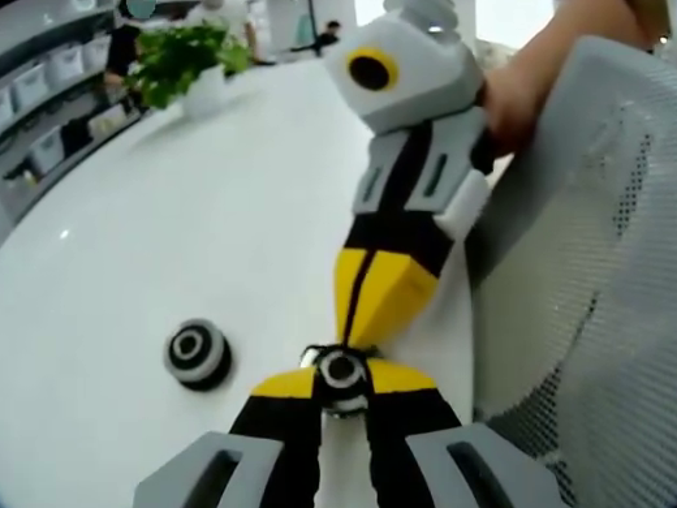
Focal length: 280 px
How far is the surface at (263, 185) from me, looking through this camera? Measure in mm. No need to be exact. 295 millimeters
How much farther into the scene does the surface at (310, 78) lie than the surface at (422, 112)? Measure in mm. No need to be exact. 660 millimeters
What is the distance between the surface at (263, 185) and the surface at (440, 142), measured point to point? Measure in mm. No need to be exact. 218 millimeters
